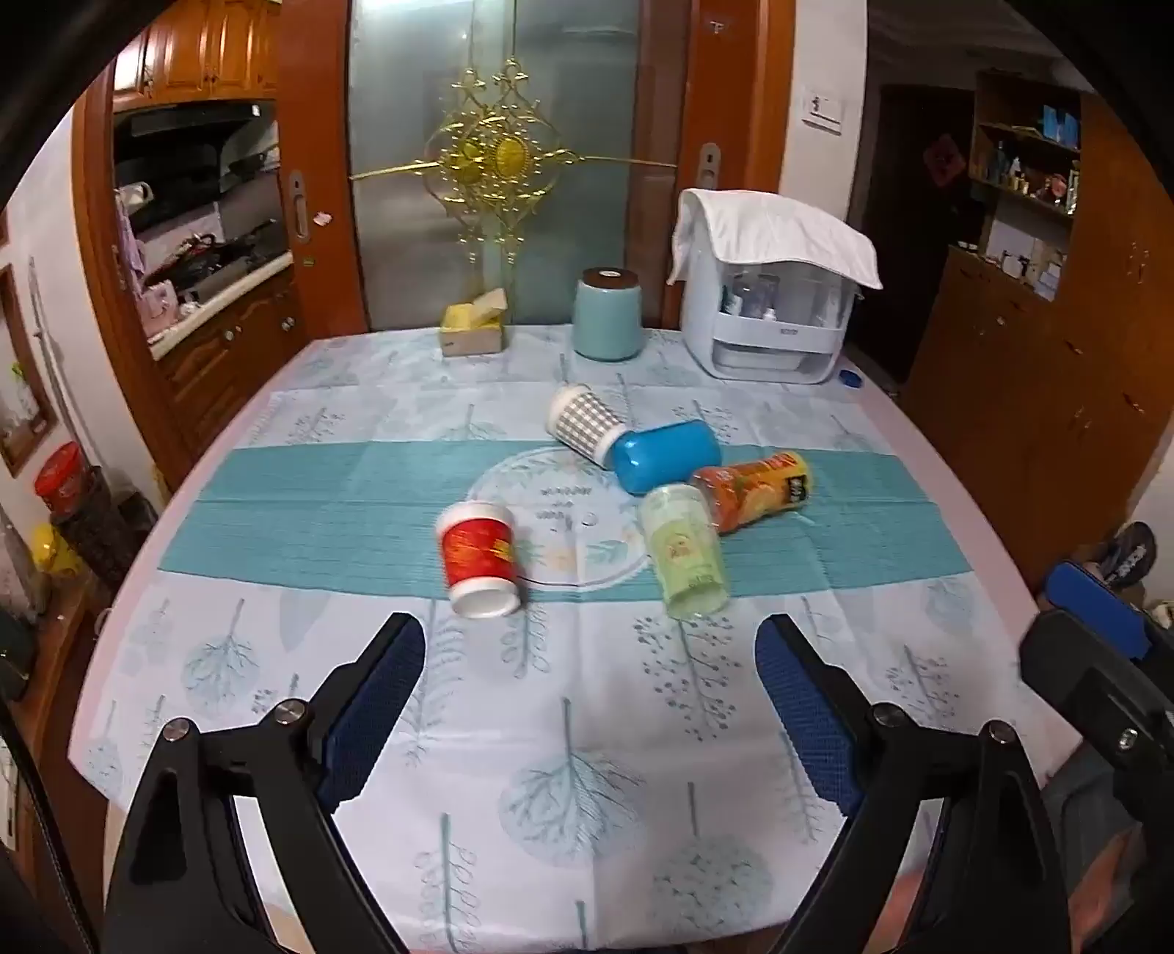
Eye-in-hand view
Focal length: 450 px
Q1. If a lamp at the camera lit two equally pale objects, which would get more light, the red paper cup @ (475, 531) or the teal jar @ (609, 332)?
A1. The red paper cup.

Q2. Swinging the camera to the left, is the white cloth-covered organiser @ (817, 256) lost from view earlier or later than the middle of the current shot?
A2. Earlier.

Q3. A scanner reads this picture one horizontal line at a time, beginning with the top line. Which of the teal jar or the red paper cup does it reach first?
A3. The teal jar.

